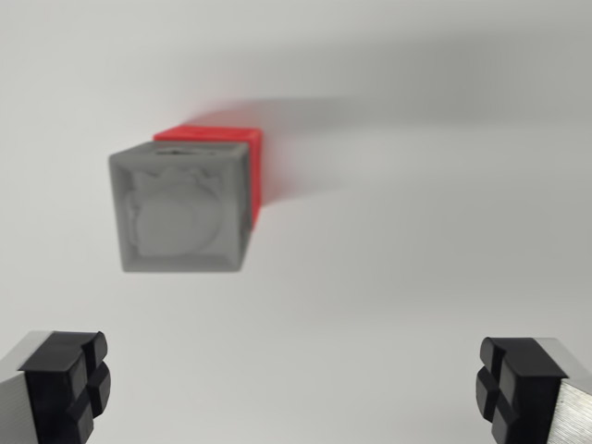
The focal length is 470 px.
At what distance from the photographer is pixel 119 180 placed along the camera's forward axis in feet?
0.675

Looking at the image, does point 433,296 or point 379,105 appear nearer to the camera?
point 379,105

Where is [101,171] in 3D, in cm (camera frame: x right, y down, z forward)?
(-13.3, -3.4, 31.1)

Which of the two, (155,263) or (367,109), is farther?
(367,109)

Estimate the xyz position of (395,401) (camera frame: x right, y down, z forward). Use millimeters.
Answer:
(70, 136, 358)

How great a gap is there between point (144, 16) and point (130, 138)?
0.245 ft

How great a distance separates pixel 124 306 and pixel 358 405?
189mm

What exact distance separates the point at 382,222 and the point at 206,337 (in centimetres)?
15.3

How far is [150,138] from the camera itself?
1.000ft

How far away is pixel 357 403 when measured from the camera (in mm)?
359

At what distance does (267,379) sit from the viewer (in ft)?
1.162

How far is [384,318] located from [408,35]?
0.625ft

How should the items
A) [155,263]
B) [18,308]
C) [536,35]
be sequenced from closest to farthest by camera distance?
[155,263]
[536,35]
[18,308]

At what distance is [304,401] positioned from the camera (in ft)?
1.178

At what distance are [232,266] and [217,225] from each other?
20 millimetres

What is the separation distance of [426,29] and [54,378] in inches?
10.70

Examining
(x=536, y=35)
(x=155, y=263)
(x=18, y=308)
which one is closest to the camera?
(x=155, y=263)

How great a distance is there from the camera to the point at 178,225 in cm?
21.2

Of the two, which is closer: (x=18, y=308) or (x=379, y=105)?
(x=379, y=105)

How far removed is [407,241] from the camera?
0.323m

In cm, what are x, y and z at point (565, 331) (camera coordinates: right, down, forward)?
(18.9, 7.8, 34.0)

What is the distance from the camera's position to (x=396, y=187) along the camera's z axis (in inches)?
12.30

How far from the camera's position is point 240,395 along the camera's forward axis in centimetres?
35.8
